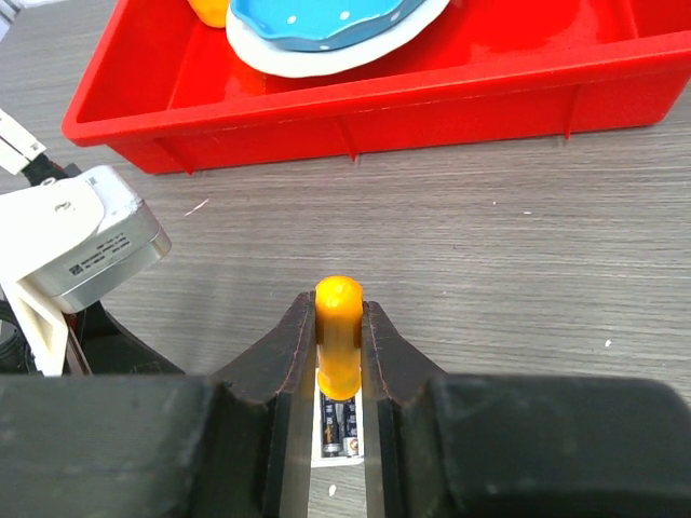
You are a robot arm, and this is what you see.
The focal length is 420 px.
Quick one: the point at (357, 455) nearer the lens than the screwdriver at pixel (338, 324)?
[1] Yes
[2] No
[2] No
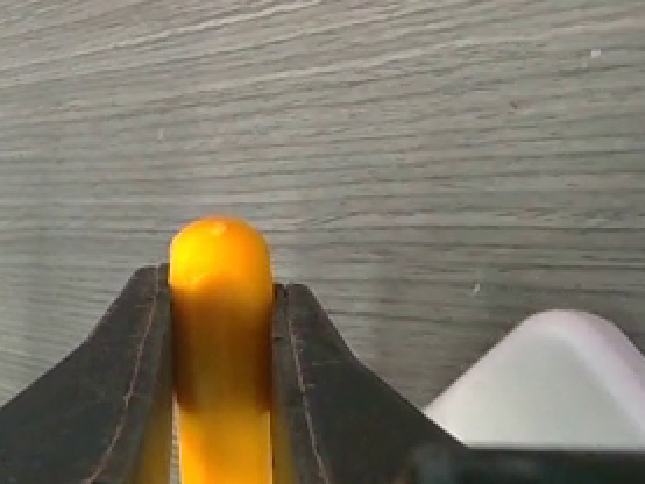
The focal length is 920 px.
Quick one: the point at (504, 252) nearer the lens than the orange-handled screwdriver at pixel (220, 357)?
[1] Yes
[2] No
[2] No
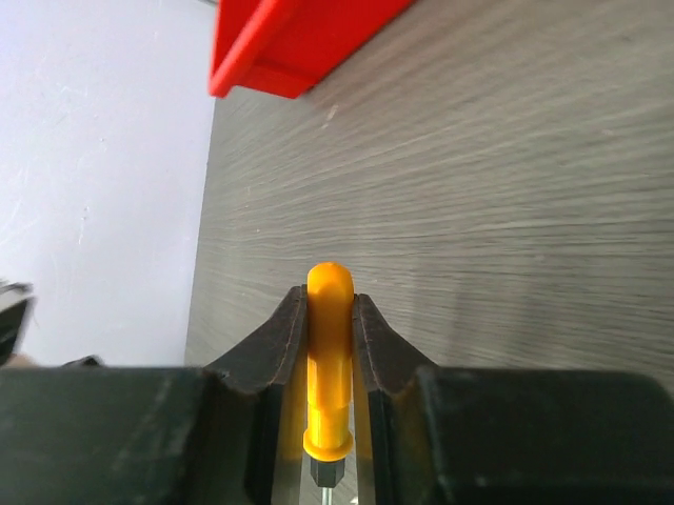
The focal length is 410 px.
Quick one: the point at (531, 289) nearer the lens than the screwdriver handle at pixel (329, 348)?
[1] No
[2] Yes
[1] No
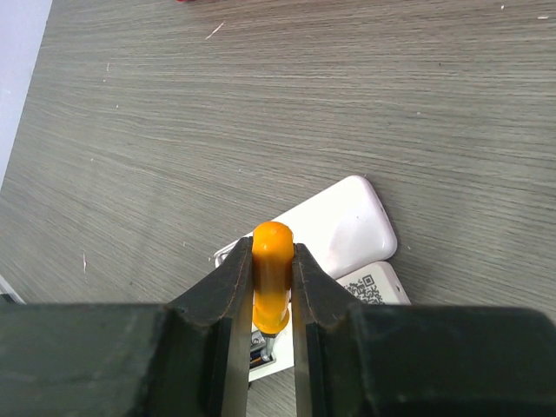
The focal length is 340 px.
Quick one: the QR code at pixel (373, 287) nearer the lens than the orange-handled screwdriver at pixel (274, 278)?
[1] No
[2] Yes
[1] No
